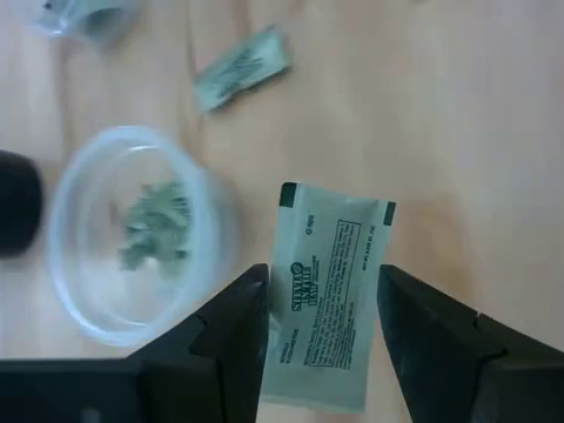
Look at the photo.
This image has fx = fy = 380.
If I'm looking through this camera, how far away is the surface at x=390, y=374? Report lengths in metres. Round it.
The camera is 0.17 m from the surface at x=390, y=374.
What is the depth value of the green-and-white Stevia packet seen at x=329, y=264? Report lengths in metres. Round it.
I'd say 0.10 m.
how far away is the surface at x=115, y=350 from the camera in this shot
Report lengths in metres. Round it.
0.25 m or so.
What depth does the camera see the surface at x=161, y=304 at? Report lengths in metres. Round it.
Looks like 0.20 m.
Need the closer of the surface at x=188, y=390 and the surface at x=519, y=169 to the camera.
The surface at x=188, y=390, it seems.
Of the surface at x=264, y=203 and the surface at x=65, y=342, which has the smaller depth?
The surface at x=264, y=203, by the look of it.
